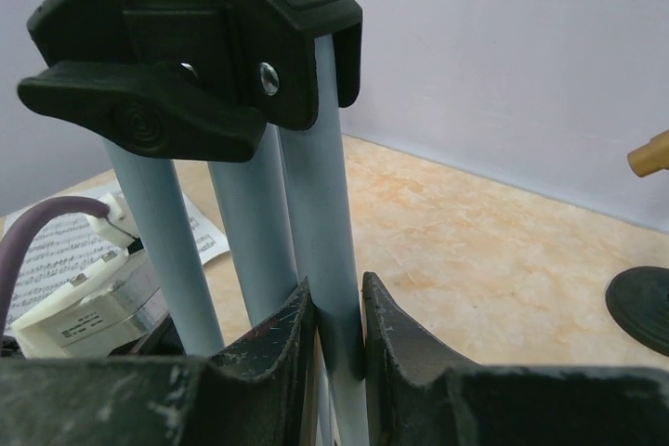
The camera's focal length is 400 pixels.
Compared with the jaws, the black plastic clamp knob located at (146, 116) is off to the left.
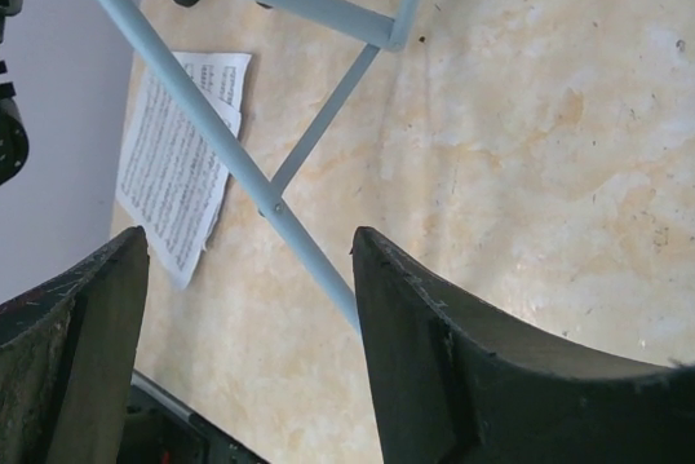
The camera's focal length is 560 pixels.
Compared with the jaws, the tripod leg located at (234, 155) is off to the left.
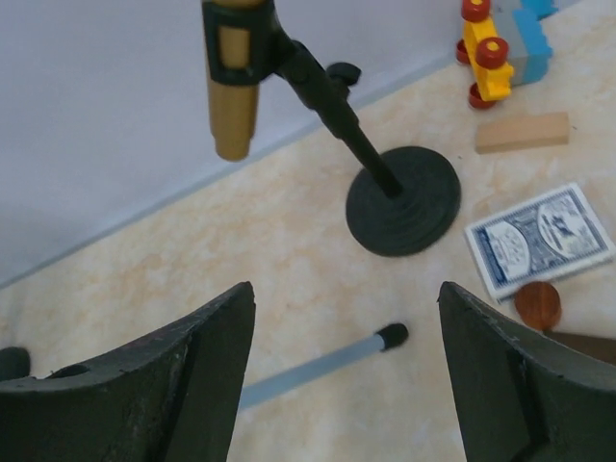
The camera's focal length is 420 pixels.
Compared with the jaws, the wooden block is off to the right.
